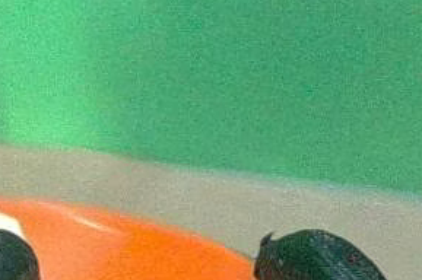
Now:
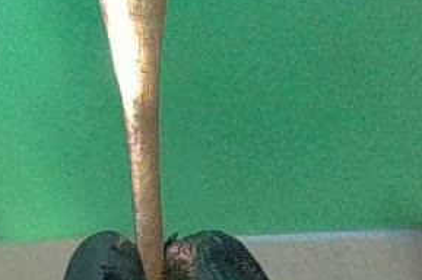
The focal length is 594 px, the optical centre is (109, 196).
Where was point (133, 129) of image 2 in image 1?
moved
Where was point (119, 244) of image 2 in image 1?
on the gripper
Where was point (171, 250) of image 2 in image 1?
on the gripper
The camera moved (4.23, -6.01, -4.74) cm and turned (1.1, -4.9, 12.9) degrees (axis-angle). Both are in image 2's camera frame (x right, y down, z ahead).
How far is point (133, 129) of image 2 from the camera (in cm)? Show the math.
Match in image 1: it moved, so can't triangulate
Depth by eye ≈ 10.4 cm
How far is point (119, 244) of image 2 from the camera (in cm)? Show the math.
Match in image 1: it moves with the camera, so can't triangulate
Depth by eye ≈ 9.3 cm
